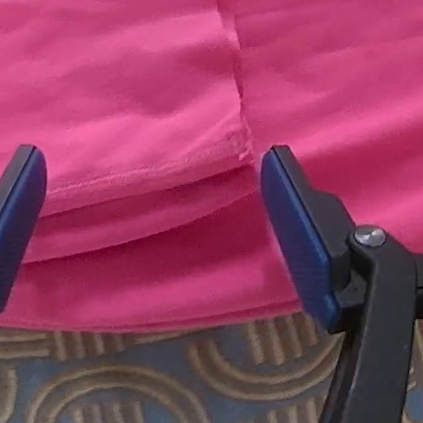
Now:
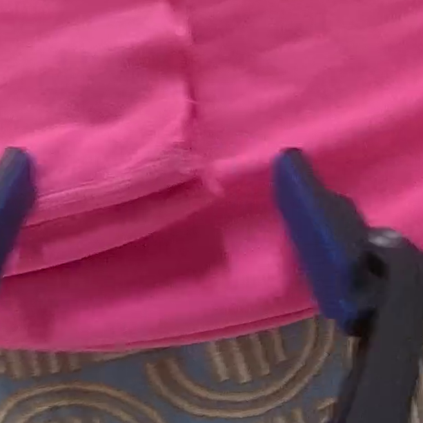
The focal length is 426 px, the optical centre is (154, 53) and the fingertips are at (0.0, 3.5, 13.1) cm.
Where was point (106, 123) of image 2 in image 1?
[164, 114]
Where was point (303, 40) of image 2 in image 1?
[338, 50]
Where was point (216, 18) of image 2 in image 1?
[261, 26]
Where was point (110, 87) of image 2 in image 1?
[168, 83]
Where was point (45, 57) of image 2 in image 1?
[107, 53]
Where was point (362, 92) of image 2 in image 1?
[390, 99]
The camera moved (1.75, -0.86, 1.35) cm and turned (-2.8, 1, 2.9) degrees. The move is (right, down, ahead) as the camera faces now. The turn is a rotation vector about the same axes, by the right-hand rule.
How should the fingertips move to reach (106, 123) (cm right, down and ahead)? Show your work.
Match in image 1: (164, 114)
Lens distortion: small
Corrected for the turn = (164, 114) rotated by (2.8, -1, -2.9) degrees = (159, 92)
Parallax in x = 159 - 106 = 53 px
Pixels from centre = 159 - 154 = 5 px
Depth = (focal length × move right - pixels from centre × move ahead) / parallax = (426 × 1.75 - 5 × 1.35) / 53 = (745.5 - 6.75) / 53 = 738.75 / 53 = 13.9 cm
Right of the camera = (x - centre x) × depth / focal length = (106 - 154) × 13.9 / 426 = -1.6 cm
Down from the camera = (y - centre y) × depth / focal length = (123 - 53) × 13.9 / 426 = 2.3 cm
Offset = (right, down, depth) - fingertips = (-1.6, 2.3, 13.9) - (0.0, 3.5, 13.1) = (-1.6, -1.2, 0.8) cm
Would the fingertips close on that exact spot? maybe
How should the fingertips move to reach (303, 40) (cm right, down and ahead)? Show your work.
Match in image 1: (338, 50)
Lens distortion: too large to triangulate
Depth by eye ≈ 15.5 cm
Right of the camera ≈ 5.7 cm
Down from the camera ≈ -0.5 cm
Offset = (right, down, depth) - fingertips = (5.7, -0.5, 15.5) - (0.0, 3.5, 13.1) = (5.7, -4.0, 2.4) cm
Would the fingertips close on that exact spot? no
